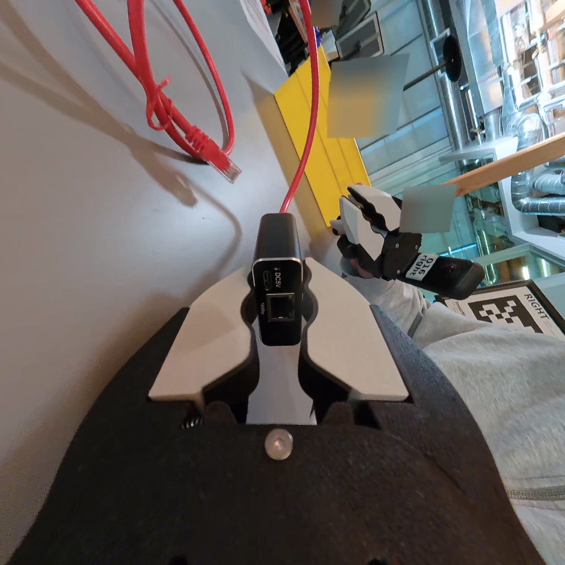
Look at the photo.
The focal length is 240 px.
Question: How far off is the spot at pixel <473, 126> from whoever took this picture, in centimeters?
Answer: 444.0 cm.

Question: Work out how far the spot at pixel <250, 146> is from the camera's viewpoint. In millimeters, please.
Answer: 272 mm.

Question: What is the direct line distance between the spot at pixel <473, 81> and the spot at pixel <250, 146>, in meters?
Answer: 5.800 m.

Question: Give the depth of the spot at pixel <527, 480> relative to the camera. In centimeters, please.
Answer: 23.4 cm.

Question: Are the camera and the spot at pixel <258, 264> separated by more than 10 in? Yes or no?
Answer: No.

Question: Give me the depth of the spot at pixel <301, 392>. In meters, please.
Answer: 0.204 m.

